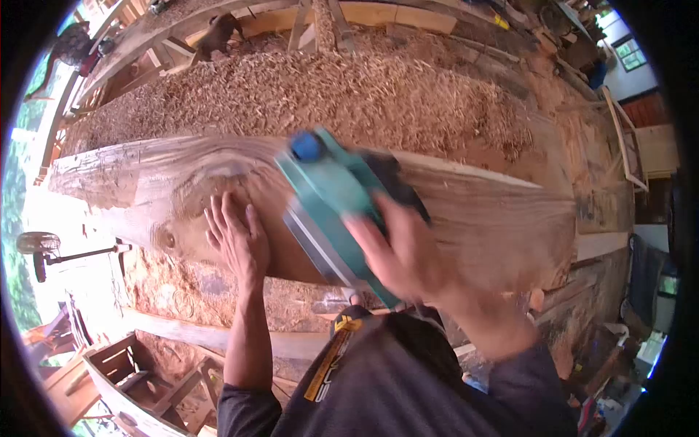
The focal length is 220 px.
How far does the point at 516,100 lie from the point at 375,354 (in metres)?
0.753

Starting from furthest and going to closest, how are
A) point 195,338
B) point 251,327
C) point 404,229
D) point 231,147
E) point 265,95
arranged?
1. point 195,338
2. point 265,95
3. point 231,147
4. point 251,327
5. point 404,229

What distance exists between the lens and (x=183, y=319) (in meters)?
1.313

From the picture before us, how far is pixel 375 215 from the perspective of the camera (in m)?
0.213

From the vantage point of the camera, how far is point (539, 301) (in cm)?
133.7

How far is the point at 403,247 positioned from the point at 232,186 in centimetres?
32.7

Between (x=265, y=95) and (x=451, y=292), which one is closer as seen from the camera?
(x=451, y=292)

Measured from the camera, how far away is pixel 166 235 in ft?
1.222

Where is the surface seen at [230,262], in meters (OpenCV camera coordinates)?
(-0.196, 0.069, 0.344)

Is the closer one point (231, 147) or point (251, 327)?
point (251, 327)

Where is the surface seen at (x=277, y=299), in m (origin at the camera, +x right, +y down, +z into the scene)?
(-0.427, 0.495, 1.323)

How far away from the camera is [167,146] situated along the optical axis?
37.0 centimetres

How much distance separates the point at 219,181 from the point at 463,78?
61.9cm

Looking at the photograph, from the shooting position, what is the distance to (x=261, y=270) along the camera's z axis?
1.121 feet

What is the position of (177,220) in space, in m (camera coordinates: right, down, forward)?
(-0.348, -0.003, 0.369)

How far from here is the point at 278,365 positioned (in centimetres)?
136.2

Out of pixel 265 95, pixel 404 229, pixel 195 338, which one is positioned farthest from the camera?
pixel 195 338

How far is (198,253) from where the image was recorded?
1.226 feet

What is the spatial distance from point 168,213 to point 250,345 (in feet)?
1.069

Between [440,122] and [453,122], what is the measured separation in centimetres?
3.5

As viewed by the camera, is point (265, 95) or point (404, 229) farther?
point (265, 95)

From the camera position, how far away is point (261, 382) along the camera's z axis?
0.281 m

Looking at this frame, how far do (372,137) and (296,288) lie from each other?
1129 mm
